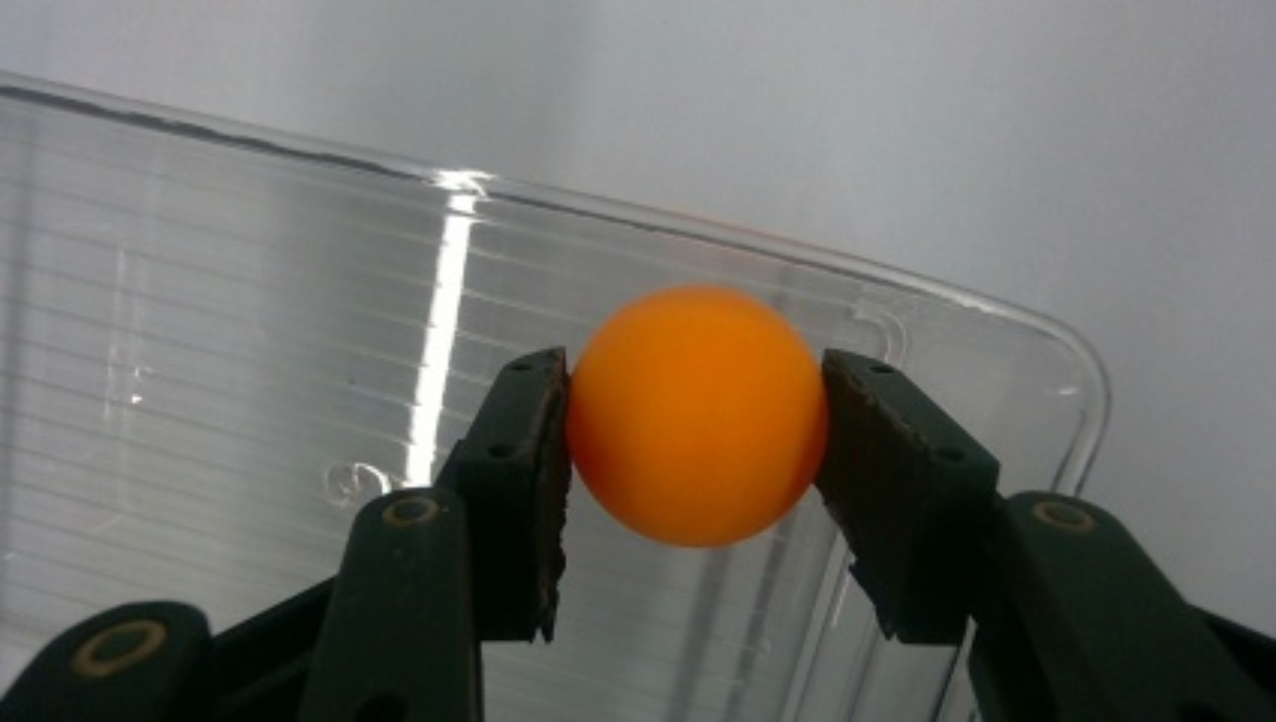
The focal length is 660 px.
Prompt: Quick check: the orange ball wider than 7 cm? Format: JSON
Response: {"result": false}

